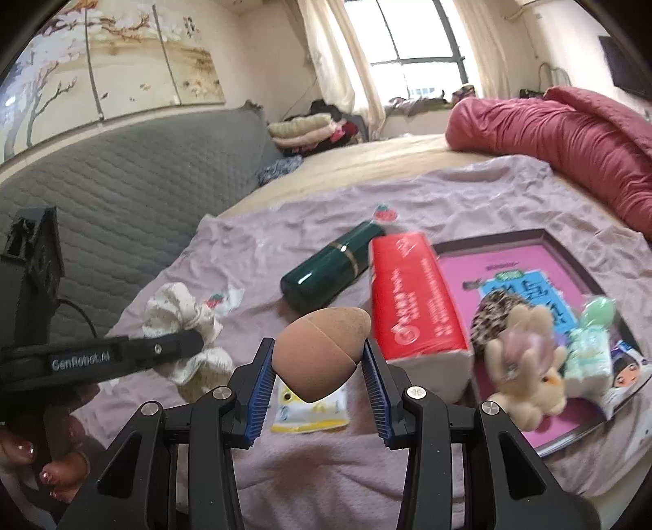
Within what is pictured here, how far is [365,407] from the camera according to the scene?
0.217 metres

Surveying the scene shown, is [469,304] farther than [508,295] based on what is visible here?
Yes

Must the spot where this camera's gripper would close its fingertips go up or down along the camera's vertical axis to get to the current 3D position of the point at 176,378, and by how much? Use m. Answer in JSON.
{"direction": "down", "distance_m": 0.029}

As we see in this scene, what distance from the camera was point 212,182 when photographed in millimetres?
1018

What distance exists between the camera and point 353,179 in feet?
2.858

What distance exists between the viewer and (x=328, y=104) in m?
2.228

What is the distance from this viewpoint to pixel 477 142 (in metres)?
0.800

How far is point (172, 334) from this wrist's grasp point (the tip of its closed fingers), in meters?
0.100

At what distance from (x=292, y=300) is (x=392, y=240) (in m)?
0.160

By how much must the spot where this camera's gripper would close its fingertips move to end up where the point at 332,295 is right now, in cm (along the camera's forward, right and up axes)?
(22.6, 1.4, 1.3)

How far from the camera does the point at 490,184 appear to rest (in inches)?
21.12

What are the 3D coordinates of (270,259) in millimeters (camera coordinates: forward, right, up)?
(526, -109, 39)

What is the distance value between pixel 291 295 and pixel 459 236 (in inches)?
11.91

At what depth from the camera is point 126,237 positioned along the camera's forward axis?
1.925ft

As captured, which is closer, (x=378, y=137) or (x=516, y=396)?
(x=516, y=396)

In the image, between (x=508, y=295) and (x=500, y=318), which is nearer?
(x=500, y=318)

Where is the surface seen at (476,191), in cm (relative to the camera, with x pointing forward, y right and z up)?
(50.8, 38.1, 21.3)

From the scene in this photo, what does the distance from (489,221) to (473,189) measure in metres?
0.168

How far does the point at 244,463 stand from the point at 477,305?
31.0 centimetres

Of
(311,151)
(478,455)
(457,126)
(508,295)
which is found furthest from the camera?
(311,151)

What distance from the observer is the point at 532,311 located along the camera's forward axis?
142 mm

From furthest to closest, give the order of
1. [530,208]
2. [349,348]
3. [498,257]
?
1. [530,208]
2. [498,257]
3. [349,348]

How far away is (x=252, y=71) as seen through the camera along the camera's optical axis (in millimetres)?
1903

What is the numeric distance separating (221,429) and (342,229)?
1.627 ft

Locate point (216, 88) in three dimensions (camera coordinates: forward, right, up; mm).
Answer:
(1395, -810, 1462)

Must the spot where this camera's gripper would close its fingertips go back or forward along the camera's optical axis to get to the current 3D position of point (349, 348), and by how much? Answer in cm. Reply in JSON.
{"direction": "back", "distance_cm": 2.1}

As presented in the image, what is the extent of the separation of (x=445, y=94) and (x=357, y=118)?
48.60 inches
